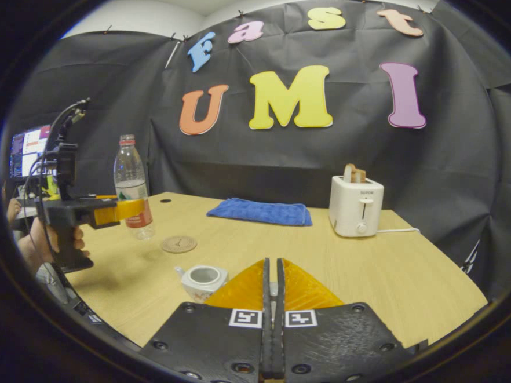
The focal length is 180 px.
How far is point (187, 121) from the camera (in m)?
0.886
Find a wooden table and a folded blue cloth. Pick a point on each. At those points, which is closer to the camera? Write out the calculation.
Wooden table: at (379, 278), depth ~ 25.6 cm
Folded blue cloth: at (260, 211), depth ~ 62.3 cm
Depths: 25.6 < 62.3
Closer: wooden table
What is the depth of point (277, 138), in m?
0.726
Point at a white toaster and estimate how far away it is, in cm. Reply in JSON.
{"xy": [357, 214], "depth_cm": 43.1}
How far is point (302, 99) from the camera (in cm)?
66.0
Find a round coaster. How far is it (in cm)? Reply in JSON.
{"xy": [178, 244], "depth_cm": 37.9}
